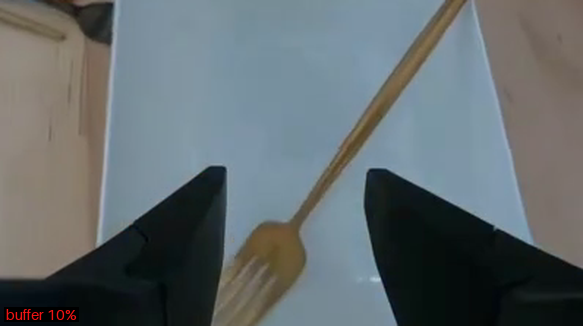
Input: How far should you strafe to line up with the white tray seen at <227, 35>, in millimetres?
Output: Should be 29 millimeters left.
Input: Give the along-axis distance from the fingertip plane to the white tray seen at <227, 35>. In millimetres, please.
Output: 164 millimeters more.
